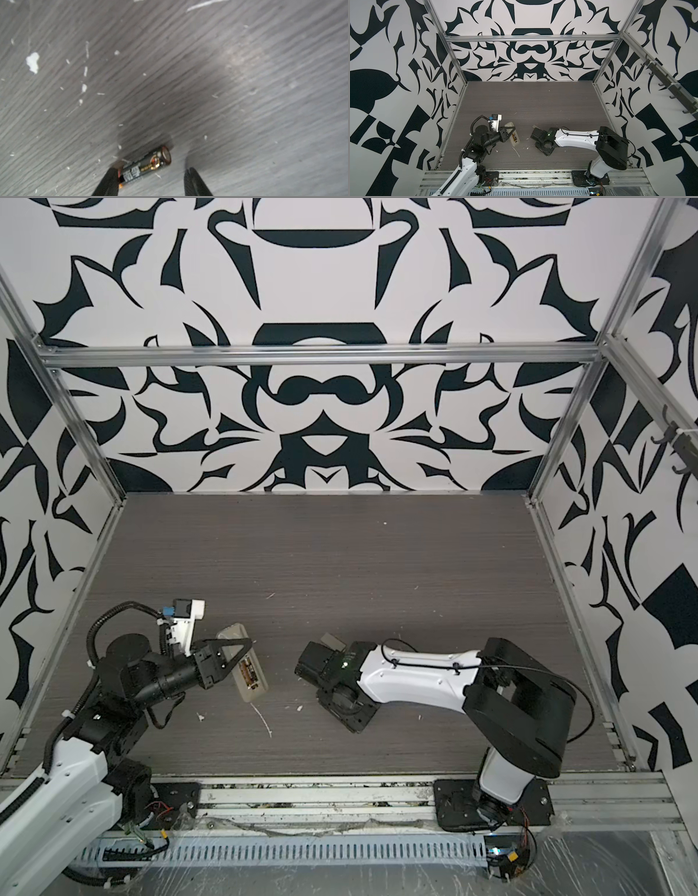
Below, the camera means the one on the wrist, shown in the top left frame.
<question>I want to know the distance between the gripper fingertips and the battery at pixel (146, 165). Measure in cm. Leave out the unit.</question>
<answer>0.6</answer>
